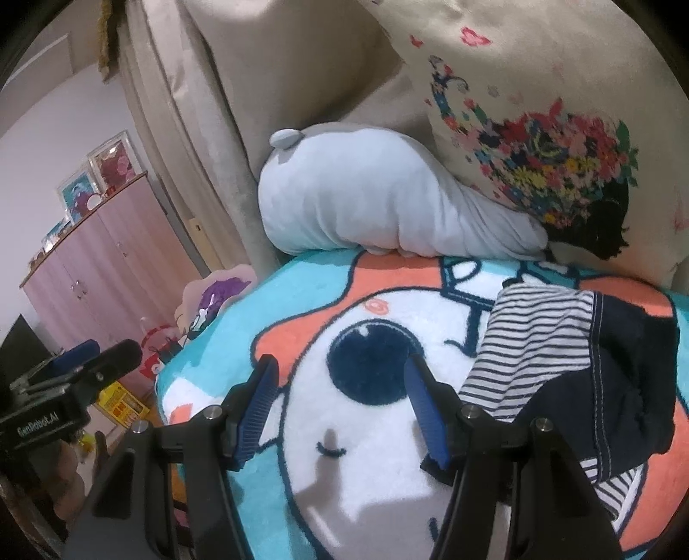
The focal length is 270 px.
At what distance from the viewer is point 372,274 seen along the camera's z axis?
1.150ft

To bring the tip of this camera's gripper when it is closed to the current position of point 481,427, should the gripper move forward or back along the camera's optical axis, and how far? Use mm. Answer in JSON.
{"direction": "back", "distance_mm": 64}

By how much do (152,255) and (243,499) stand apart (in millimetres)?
1709

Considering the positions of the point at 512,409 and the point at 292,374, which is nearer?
the point at 512,409

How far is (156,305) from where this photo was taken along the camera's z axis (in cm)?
143.5

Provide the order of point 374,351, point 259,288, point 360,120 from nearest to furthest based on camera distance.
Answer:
point 374,351 < point 360,120 < point 259,288

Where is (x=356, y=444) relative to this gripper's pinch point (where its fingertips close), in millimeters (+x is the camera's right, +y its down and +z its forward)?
(9, 78, 43)

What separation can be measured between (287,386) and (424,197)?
0.237 metres

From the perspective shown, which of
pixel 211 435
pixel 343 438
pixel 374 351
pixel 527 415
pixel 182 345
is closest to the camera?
pixel 211 435

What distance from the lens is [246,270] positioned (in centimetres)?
108.3

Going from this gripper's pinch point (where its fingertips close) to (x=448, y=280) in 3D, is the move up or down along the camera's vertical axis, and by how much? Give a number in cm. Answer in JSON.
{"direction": "up", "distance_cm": 4.7}

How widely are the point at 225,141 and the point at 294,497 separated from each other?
0.553 metres

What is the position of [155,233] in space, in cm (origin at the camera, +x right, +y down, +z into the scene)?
(-119.6, -36.0, 136.2)

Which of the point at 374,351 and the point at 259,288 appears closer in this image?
the point at 374,351

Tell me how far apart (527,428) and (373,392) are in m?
0.156

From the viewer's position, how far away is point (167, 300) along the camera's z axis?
1490 millimetres

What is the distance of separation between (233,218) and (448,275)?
1.377 feet

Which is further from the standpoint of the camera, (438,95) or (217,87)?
(217,87)

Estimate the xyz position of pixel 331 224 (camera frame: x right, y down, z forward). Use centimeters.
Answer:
(-1.4, -8.7, 34.4)

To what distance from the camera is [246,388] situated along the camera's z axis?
0.091 metres

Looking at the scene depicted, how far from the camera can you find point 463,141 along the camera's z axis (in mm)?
206

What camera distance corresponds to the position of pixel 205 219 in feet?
3.452

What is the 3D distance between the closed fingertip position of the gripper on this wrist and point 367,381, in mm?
102

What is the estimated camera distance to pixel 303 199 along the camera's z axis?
333 millimetres

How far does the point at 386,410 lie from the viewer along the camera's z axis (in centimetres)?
19.0

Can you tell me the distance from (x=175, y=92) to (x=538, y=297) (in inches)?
35.02

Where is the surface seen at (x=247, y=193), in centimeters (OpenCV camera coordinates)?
(-19.2, -19.4, 48.5)
